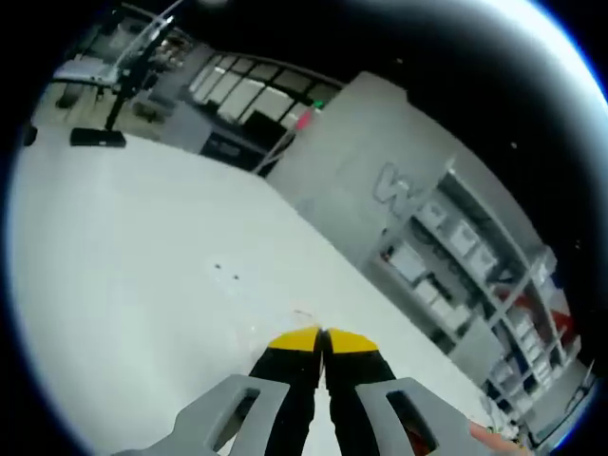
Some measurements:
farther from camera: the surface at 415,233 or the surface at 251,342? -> The surface at 415,233
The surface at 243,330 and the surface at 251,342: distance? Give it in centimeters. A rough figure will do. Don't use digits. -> Two centimetres
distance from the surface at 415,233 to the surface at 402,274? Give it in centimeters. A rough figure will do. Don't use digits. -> Fifty-two centimetres
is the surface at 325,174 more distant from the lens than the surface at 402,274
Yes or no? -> Yes
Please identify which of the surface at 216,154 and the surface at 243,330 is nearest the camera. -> The surface at 243,330
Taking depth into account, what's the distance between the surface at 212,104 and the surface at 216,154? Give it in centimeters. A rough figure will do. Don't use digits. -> Seventy-eight centimetres
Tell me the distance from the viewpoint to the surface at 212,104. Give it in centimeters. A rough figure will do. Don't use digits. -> One hundred eighty-five centimetres
